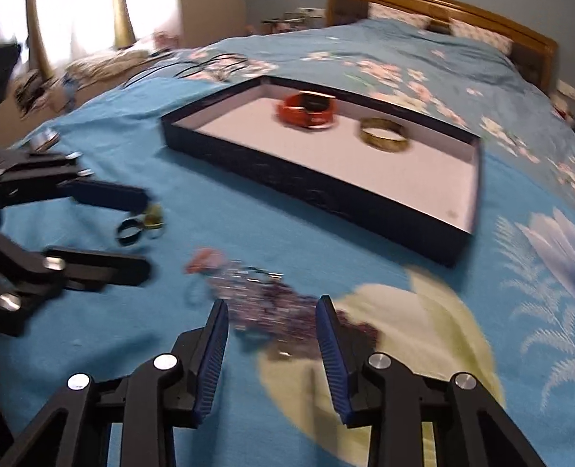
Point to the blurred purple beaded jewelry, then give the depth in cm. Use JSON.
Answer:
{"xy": [268, 306], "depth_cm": 15.1}

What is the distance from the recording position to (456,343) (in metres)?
0.139

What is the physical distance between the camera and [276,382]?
0.128 meters

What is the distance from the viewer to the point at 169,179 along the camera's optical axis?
244 millimetres

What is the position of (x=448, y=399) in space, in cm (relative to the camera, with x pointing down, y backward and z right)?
(4.6, -6.4, 4.6)

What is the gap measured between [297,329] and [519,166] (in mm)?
589

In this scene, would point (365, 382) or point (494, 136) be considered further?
point (494, 136)

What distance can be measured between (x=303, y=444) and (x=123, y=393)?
0.272 ft

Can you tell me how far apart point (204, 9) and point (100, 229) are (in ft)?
9.043

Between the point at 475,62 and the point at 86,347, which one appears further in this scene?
the point at 475,62

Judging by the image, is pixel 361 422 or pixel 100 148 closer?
pixel 361 422

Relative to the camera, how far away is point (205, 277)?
0.564ft

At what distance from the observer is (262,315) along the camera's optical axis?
0.485ft

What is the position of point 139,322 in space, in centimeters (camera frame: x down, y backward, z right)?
(5.1, -14.7, -8.3)

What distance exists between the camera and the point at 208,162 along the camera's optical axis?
26.1cm

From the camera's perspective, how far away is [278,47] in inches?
42.48

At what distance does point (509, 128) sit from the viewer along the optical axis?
2.166 ft

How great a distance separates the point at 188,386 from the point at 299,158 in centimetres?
22.9
